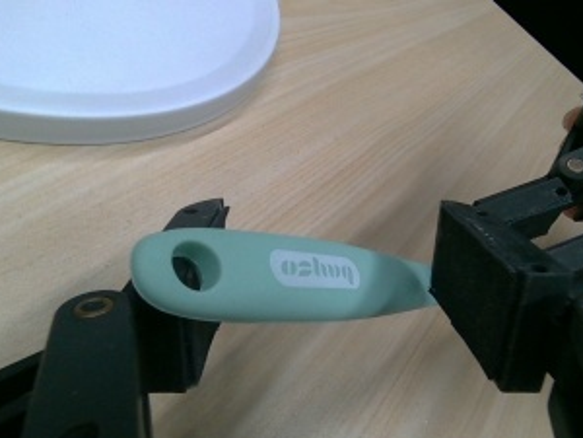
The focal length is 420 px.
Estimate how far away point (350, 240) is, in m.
0.170
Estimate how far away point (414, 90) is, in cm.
25.8
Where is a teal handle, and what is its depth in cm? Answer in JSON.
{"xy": [274, 277], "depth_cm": 7.9}
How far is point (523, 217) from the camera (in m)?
0.119
